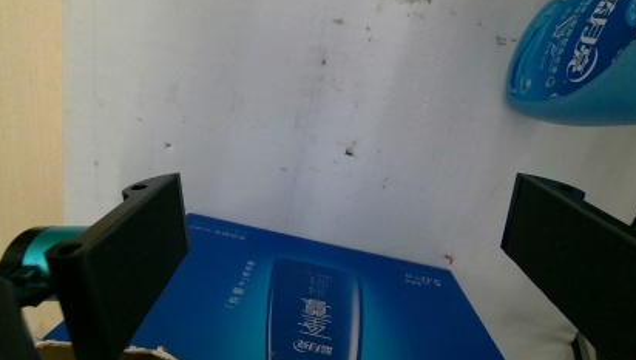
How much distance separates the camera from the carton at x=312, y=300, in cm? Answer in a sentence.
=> It's about 21.8 centimetres away.
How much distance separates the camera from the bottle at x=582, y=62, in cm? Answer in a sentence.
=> It's about 18.8 centimetres away.
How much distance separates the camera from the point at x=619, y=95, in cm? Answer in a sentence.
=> It's about 16.9 centimetres away.
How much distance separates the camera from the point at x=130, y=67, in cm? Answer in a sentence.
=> It's about 26.8 centimetres away.
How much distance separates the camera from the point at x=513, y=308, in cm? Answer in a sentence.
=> It's about 31.8 centimetres away.
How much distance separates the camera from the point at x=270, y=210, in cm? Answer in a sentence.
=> It's about 29.8 centimetres away.
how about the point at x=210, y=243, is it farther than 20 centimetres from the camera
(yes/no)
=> yes
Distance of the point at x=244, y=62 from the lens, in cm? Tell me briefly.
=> 26.5 centimetres, roughly.
